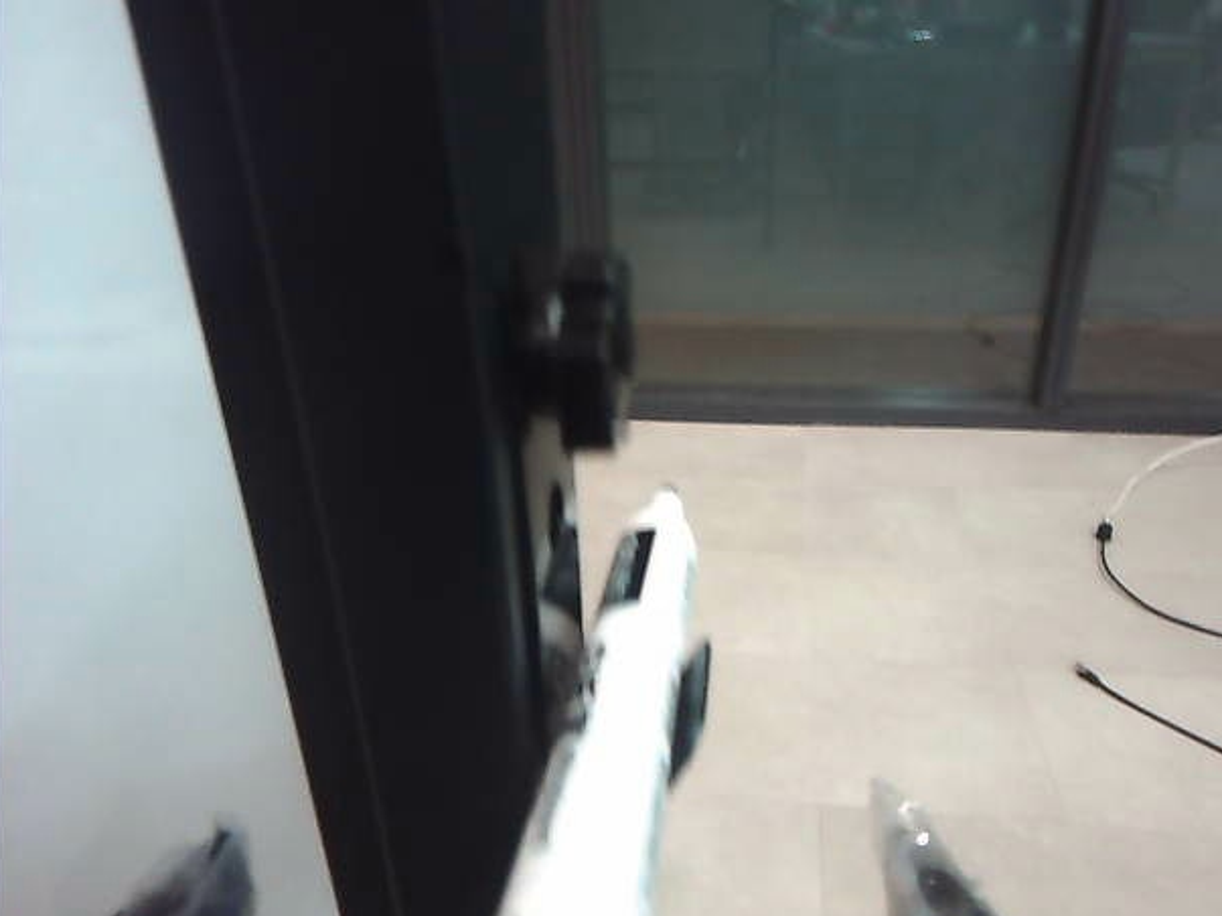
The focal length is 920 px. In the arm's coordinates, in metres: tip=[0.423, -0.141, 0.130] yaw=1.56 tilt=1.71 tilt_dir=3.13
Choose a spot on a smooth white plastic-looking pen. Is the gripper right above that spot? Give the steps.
Smooth white plastic-looking pen: pixel (608, 793)
Going straight down, the gripper lands at: (565, 861)
Error right in the image: about 0.004 m
Error up in the image: about 0.010 m
Image right, in the arm's axes = (cos(yaw), sin(yaw)) = (cos(1.56), sin(1.56)) = (0.011, 1.000)
Image up, in the arm's axes = (-sin(yaw), cos(yaw)) = (-1.000, 0.011)
Move = error right * image right + error up * image up = 0.004 * (0.011, 1.000) + 0.010 * (-1.000, 0.011) = (-0.010, 0.004) m
Goal = tip + move = (0.423, -0.141) + (-0.010, 0.004) = (0.413, -0.137) m
Distance to move = sqrt((-0.010)^2 + 0.004^2) = 0.011 m
Lined up (within 0.02 m)? 0.011 < 0.02, so yes
